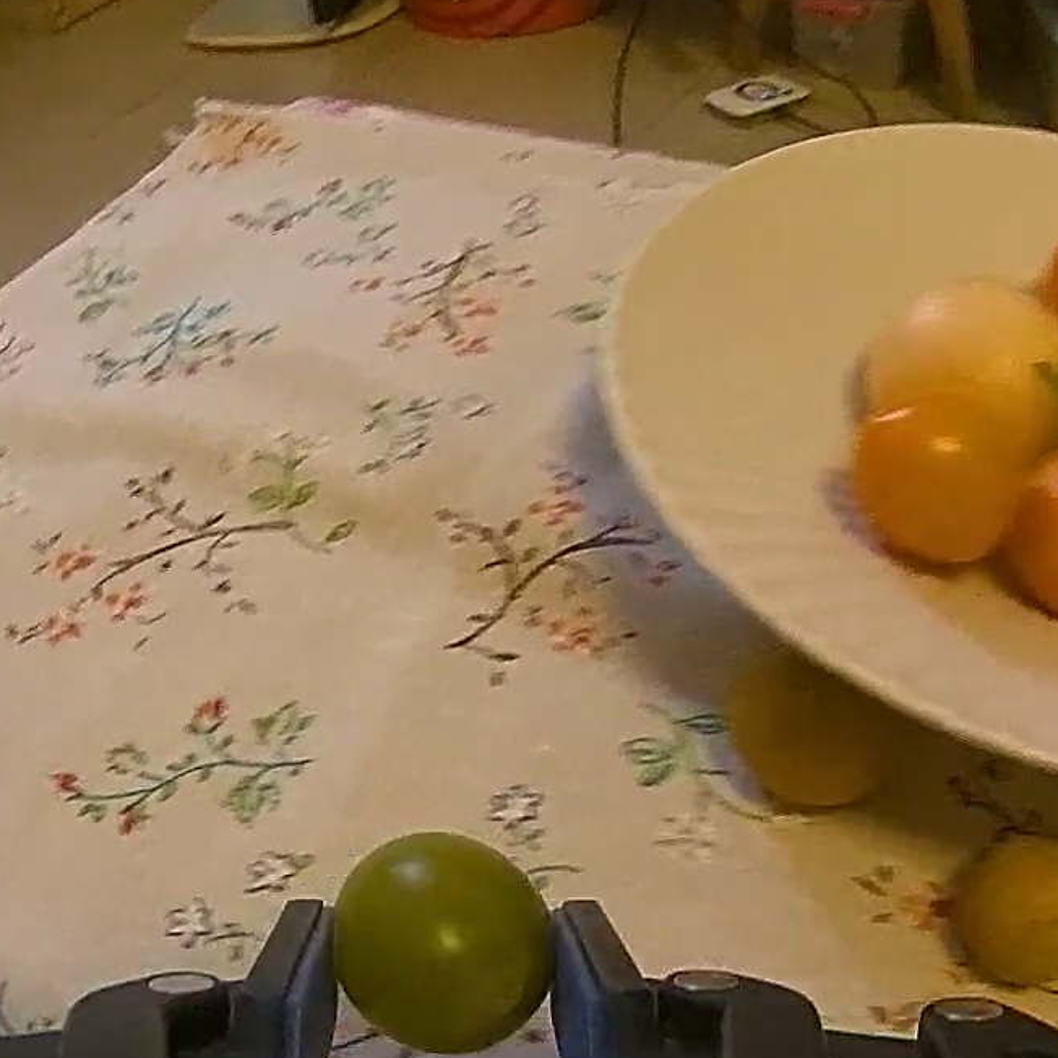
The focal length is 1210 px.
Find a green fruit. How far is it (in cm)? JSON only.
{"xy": [437, 924], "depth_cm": 13.0}
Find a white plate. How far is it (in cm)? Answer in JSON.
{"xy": [744, 315], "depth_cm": 25.9}
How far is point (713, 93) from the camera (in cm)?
103.0
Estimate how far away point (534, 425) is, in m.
0.277
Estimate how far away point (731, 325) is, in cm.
25.5
